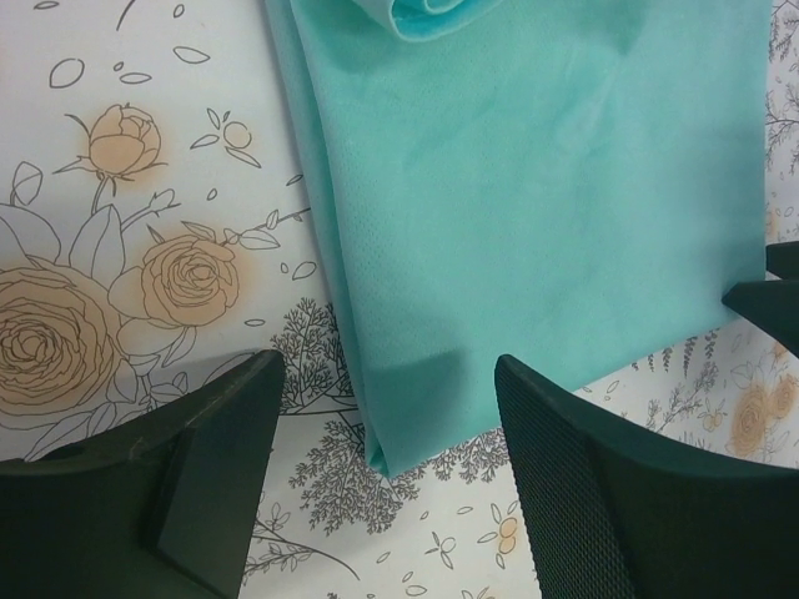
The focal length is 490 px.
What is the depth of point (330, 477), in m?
0.166
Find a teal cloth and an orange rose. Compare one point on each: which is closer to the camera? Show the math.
Teal cloth: at (533, 180), depth ~ 17.9 cm
Orange rose: at (59, 323), depth ~ 12.5 cm
Compare the depths: 12.5 < 17.9
Closer: orange rose
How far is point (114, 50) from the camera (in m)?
0.124
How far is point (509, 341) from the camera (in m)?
0.178
